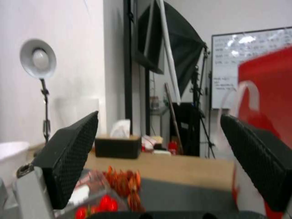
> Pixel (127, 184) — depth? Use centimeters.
The camera is 49 cm from pixel (127, 184).
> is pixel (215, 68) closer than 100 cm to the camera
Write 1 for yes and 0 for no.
0
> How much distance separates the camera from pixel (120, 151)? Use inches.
Around 30 in.
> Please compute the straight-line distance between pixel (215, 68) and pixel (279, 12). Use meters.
It comes to 1.07 m.
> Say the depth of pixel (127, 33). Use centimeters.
The camera is 93 cm from pixel (127, 33).
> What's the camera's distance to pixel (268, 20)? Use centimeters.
Somewhere near 225 cm.
